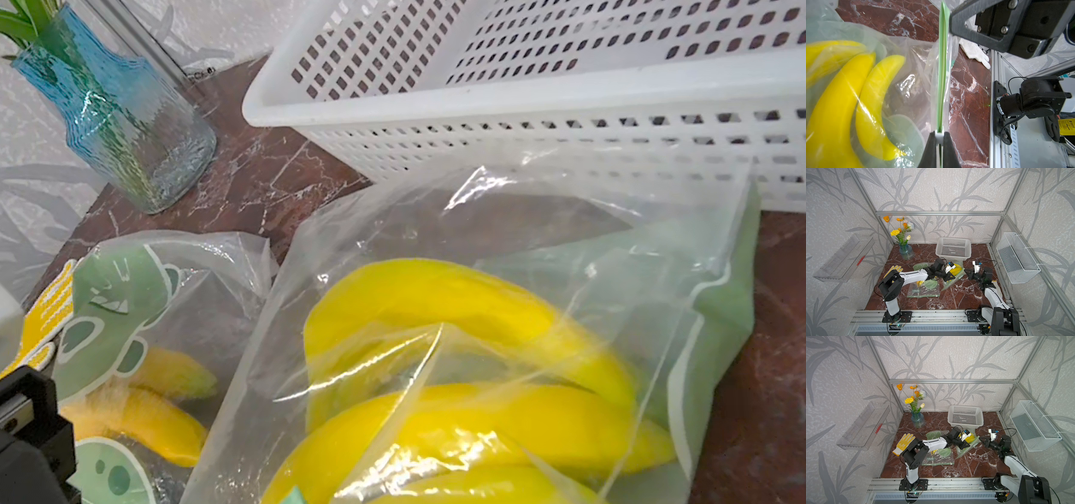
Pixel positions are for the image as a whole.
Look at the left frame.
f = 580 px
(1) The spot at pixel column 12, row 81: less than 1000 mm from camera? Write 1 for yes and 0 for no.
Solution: 1
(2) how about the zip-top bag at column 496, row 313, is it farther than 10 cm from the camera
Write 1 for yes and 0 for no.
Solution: 1
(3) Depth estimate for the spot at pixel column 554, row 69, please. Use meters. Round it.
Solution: 0.39 m
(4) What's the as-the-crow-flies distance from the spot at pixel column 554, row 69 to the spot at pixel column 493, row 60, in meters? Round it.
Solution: 0.06 m
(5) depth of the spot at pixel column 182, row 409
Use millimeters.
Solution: 365 mm
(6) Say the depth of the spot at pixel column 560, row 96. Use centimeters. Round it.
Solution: 21 cm
